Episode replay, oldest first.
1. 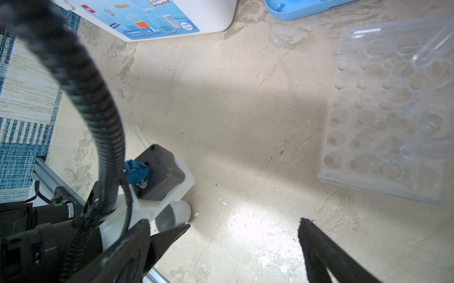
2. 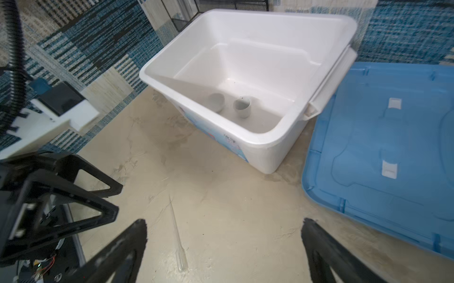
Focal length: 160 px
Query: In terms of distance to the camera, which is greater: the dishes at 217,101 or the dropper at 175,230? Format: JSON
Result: {"result": "dishes"}
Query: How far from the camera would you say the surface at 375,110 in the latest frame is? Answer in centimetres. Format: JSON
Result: {"result_cm": 31.9}
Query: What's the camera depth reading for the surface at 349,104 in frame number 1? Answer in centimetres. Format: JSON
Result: {"result_cm": 16.7}
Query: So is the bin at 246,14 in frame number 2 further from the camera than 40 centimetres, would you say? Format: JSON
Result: {"result": false}
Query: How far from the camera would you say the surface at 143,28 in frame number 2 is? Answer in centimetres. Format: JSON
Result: {"result_cm": 60.5}
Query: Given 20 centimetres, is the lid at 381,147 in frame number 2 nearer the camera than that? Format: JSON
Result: {"result": false}
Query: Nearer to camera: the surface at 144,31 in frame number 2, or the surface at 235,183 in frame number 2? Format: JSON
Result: {"result": "surface at 235,183 in frame number 2"}
